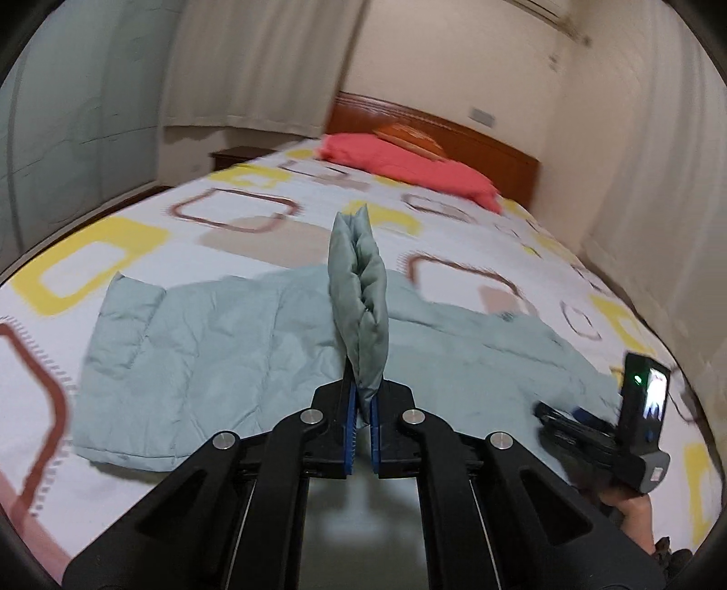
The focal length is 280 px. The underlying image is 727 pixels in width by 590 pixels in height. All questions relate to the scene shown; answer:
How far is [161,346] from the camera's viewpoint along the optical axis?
18.7 centimetres

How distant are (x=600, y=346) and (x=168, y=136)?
8.523 ft

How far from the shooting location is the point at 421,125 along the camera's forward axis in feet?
4.649

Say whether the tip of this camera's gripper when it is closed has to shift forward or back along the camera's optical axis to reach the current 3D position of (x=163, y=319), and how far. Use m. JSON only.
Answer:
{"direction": "forward", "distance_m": 0.082}

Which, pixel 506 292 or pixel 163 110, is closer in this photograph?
pixel 506 292

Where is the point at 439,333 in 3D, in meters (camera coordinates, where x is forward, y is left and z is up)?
(0.289, -0.081, -0.042)

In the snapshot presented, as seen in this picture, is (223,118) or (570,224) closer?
(570,224)

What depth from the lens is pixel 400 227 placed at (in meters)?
0.605

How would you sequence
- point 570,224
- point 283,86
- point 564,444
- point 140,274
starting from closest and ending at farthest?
point 564,444
point 140,274
point 570,224
point 283,86

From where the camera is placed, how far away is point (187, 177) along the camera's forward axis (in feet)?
5.617

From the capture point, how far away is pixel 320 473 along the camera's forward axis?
0.204ft

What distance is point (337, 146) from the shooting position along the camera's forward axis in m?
1.150

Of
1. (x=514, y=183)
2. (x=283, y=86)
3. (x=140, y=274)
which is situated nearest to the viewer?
(x=140, y=274)

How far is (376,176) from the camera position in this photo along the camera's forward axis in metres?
1.096

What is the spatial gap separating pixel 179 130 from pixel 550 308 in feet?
7.753

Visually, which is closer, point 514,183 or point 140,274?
point 140,274

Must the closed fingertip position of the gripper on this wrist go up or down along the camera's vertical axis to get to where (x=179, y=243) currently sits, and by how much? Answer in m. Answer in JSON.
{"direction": "up", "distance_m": 0.108}

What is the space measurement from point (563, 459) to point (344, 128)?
1718mm

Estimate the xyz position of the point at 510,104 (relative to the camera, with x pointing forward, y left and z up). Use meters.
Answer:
(1.286, -0.924, 1.178)

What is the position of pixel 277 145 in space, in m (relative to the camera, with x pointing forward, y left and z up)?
(1.567, 0.541, 0.940)

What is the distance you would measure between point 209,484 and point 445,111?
183.3 centimetres

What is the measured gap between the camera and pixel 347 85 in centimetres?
135.9

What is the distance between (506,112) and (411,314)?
5.763ft

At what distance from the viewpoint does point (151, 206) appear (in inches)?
16.76

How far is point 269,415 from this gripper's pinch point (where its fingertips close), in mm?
62

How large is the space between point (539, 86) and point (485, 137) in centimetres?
59.2

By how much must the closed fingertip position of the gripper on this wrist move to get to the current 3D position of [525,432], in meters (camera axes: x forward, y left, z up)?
(0.065, -0.143, -0.087)
